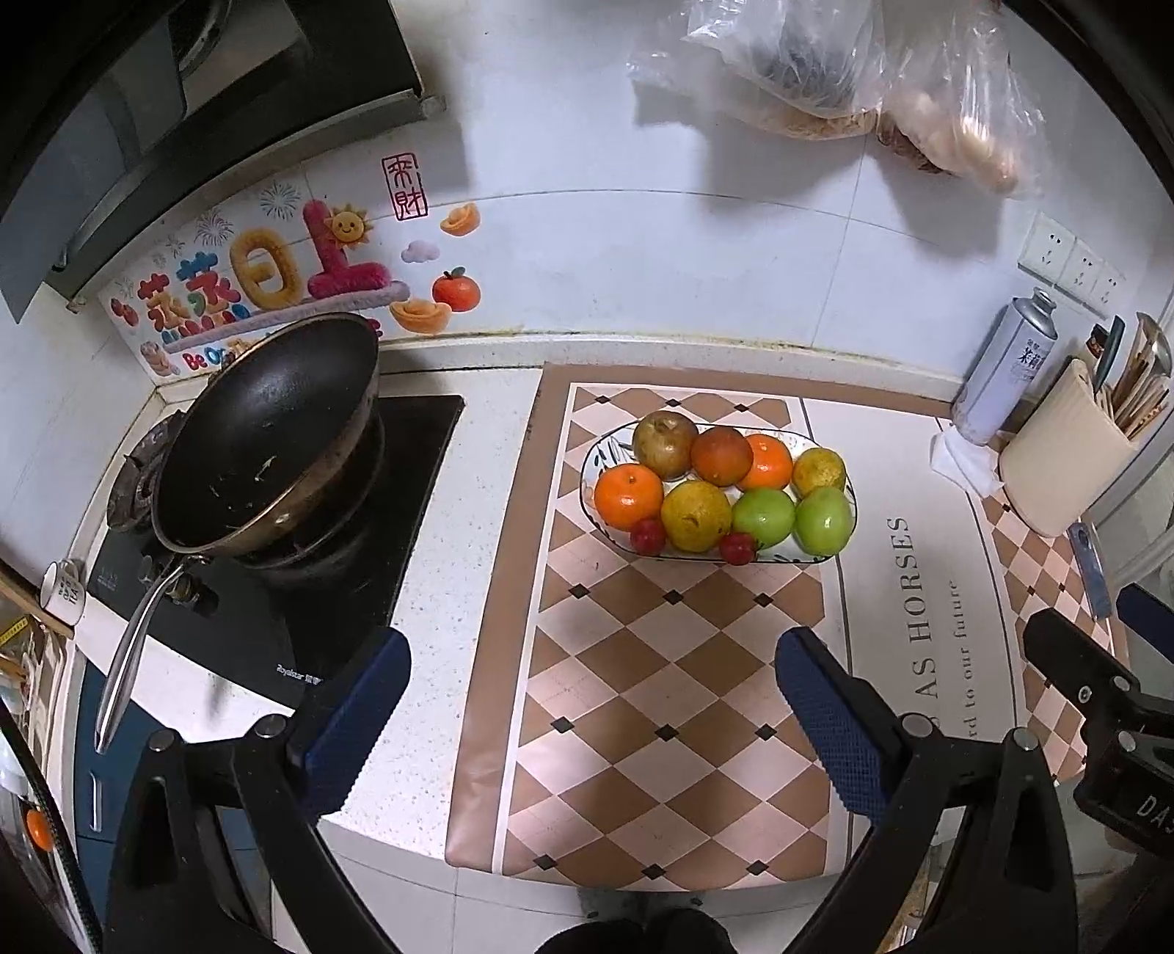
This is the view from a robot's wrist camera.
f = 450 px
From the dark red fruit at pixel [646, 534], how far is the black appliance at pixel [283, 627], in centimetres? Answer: 38.3 cm.
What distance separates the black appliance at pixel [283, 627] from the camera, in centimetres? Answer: 37.9 cm.
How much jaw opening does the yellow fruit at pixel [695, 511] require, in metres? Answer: 0.058 m.
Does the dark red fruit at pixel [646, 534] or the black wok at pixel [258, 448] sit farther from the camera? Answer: The black wok.
